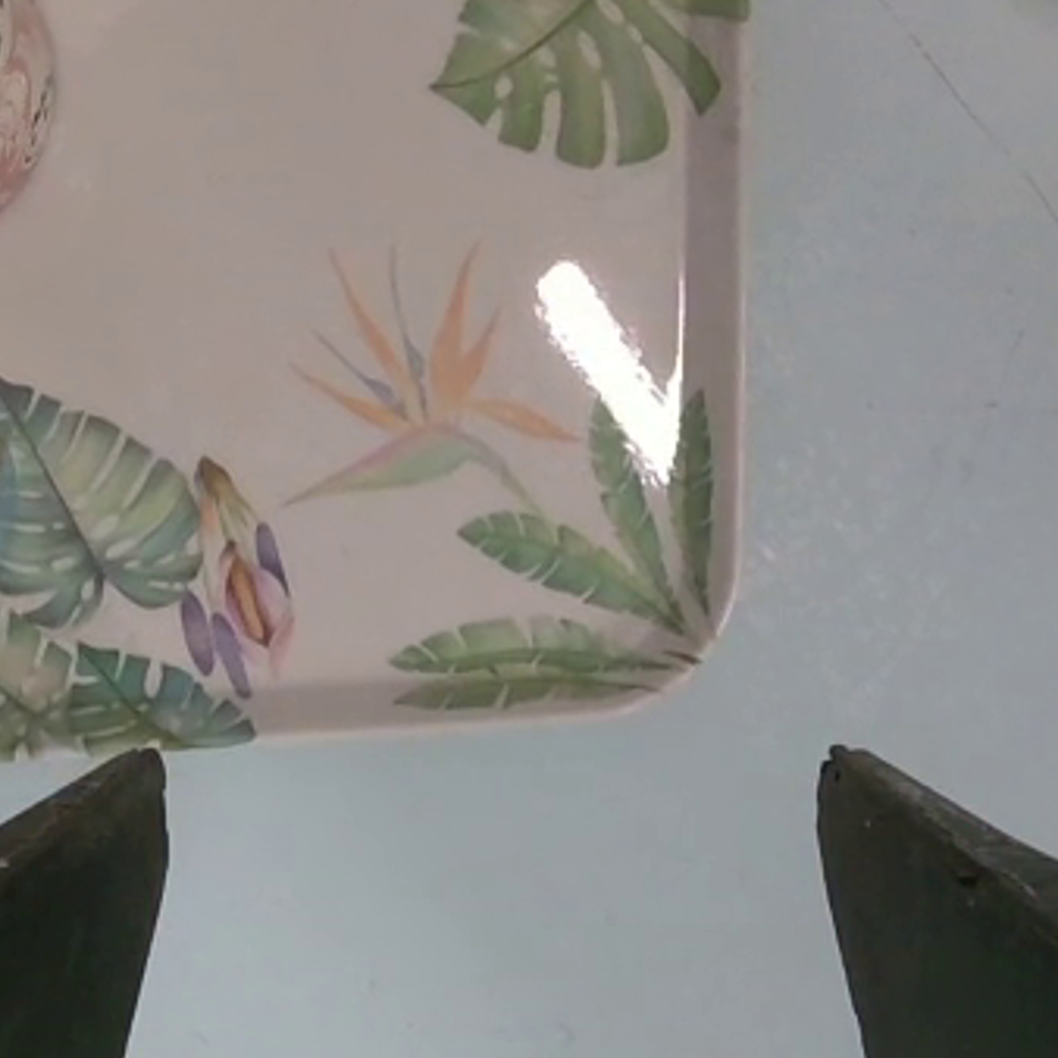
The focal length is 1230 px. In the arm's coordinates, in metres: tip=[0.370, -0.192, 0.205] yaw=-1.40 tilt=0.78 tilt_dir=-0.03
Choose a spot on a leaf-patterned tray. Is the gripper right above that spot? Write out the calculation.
Leaf-patterned tray: pixel (352, 311)
Spot straight below the gripper: (369, 616)
Error right in the picture ≈ -0.003 m
Error up in the picture ≈ 0.080 m
Picture right, in the arm's axes = (cos(yaw), sin(yaw)) = (cos(-1.40), sin(-1.40)) = (0.170, -0.985)
Picture up, in the arm's axes = (-sin(yaw), cos(yaw)) = (0.985, 0.170)
Move = error right · picture right + error up · picture up = -0.003 · (0.170, -0.985) + 0.080 · (0.985, 0.170) = (0.078, 0.017) m
Target = tip + move = (0.370, -0.192) + (0.078, 0.017) = (0.448, -0.175) m
Distance to move = √(0.078² + 0.017²) = 0.080 m
Lined up (within 0.02 m)? 0.080 ≥ 0.02, so no
